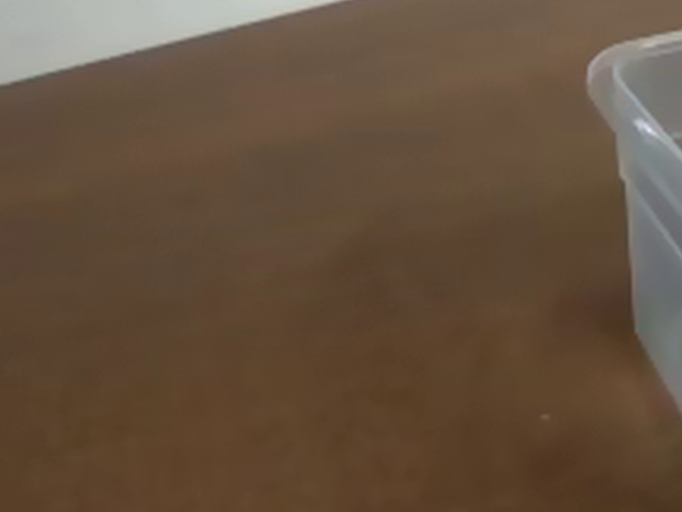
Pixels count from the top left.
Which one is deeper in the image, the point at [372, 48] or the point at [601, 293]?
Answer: point at [372, 48]
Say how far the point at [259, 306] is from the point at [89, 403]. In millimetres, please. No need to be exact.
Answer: 74
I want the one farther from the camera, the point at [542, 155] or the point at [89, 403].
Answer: point at [542, 155]
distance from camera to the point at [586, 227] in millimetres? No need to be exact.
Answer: 407
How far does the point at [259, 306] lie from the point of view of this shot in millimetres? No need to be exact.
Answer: 397
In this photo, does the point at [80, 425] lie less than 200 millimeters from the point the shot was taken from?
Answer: nope
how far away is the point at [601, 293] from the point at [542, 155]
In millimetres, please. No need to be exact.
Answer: 96
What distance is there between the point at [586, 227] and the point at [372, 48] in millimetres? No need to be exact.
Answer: 200
